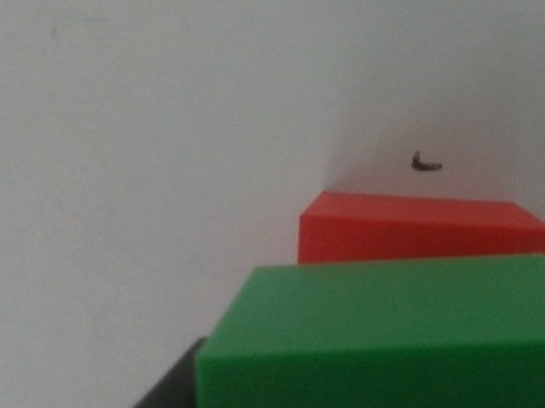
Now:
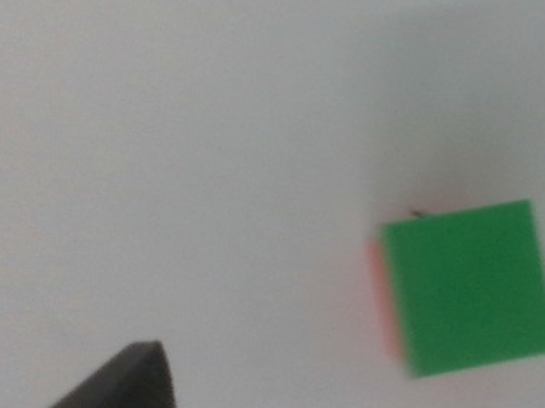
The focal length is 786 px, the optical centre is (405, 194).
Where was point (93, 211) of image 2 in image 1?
out of view
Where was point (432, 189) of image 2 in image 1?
[459, 88]
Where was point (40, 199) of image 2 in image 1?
out of view
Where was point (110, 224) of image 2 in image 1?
out of view
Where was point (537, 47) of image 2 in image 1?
out of view
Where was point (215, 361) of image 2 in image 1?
[28, 290]
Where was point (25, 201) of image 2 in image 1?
out of view
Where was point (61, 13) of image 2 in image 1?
out of view
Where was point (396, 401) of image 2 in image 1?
out of view
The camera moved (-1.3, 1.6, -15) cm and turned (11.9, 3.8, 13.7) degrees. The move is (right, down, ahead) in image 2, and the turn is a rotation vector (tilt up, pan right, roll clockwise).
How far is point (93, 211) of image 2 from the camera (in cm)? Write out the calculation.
Same point in image 1: out of view, so can't triangulate
Depth ≈ 33.2 cm
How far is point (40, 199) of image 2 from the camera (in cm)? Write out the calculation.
Same point in image 1: out of view, so can't triangulate
Depth ≈ 33.1 cm
